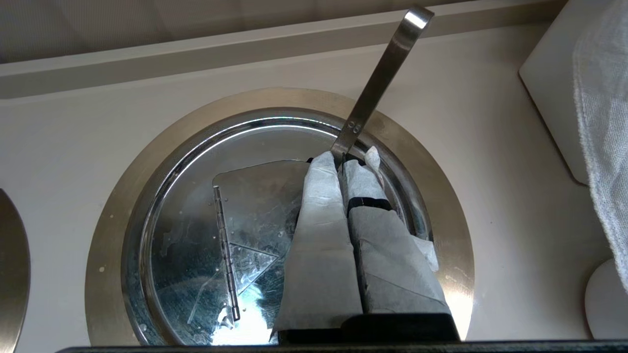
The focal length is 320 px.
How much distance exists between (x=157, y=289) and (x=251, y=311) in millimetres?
74

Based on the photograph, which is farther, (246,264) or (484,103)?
(484,103)

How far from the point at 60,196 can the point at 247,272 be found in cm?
17.5

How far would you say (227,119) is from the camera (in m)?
0.294

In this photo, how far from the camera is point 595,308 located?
223 millimetres

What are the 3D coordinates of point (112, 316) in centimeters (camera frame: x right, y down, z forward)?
(-14.8, 10.2, 22.7)

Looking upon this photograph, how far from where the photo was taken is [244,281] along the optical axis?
0.240 m

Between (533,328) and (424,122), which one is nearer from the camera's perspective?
(533,328)

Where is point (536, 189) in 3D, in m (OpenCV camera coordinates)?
(0.197, 0.011, 0.282)

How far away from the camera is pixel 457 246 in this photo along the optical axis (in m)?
0.256

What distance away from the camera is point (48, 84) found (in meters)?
0.293

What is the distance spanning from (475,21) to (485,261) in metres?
0.259

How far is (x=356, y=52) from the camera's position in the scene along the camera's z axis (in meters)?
0.338

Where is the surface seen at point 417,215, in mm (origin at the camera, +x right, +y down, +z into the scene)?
(84, 32, 263)

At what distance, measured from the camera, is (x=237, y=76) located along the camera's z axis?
0.320 metres

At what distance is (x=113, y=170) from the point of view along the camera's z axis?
0.908ft

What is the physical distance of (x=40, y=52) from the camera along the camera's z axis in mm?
299

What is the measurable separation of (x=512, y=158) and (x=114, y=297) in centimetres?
35.6

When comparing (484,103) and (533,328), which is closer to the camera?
(533,328)

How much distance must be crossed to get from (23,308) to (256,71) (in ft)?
0.890

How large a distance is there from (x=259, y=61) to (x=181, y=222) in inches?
7.03
